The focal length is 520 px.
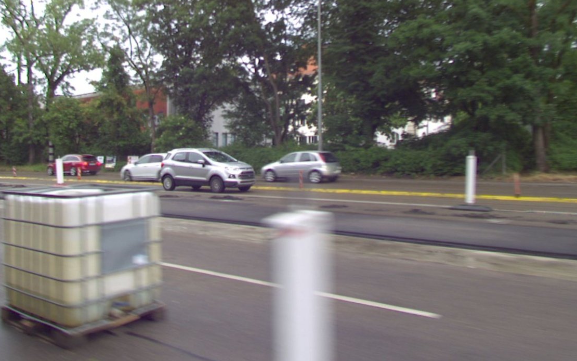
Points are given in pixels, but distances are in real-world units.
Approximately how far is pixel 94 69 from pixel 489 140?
37.4m

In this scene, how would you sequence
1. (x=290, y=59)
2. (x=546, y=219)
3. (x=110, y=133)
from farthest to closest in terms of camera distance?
(x=110, y=133) > (x=290, y=59) > (x=546, y=219)

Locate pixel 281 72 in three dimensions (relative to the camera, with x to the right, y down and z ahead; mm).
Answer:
(-433, -5917, 29140)

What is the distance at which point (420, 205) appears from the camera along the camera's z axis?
47.3ft

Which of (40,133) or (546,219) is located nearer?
(546,219)

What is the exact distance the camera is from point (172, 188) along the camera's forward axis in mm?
19887

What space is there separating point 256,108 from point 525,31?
1532 cm

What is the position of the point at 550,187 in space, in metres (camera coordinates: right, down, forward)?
(9.41, 0.19, 20.28)

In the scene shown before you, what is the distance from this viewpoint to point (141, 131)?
4081cm

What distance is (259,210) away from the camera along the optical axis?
13.2m

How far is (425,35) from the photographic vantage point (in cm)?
2204

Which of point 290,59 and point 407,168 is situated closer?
point 407,168

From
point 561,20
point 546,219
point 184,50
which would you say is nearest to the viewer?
point 546,219

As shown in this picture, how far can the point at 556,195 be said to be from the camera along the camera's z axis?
1709 cm

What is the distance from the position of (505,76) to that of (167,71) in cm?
2205

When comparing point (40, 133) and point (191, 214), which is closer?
point (191, 214)

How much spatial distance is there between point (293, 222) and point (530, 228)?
173 inches

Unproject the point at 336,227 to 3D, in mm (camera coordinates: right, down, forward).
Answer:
(921, 908, 10767)

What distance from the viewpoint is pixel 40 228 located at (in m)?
10.6

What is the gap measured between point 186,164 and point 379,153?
10075 mm

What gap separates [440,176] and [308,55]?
35.3ft

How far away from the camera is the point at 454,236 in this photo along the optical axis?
30.7 ft

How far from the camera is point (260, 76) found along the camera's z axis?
3043 cm
